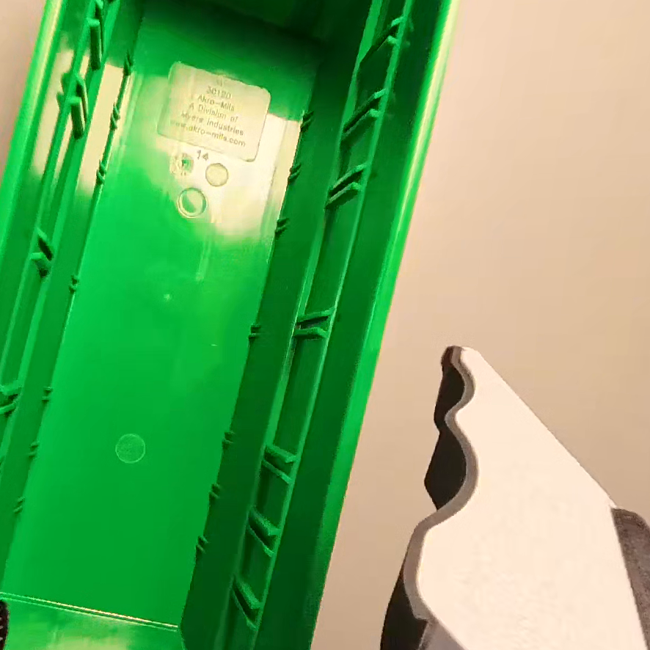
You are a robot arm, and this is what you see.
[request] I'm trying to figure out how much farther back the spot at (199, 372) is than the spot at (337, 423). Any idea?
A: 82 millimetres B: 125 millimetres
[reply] A
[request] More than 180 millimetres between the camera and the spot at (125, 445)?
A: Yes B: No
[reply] A
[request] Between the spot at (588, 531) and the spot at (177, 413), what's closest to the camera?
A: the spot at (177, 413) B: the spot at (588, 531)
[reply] B
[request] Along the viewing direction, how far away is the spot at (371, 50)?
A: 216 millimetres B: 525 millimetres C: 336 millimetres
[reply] A
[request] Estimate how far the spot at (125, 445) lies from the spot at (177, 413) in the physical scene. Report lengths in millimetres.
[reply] 26 millimetres
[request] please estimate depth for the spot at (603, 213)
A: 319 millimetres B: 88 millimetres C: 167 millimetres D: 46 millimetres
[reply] A
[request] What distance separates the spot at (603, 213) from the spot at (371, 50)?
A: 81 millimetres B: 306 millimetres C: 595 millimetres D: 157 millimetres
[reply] D
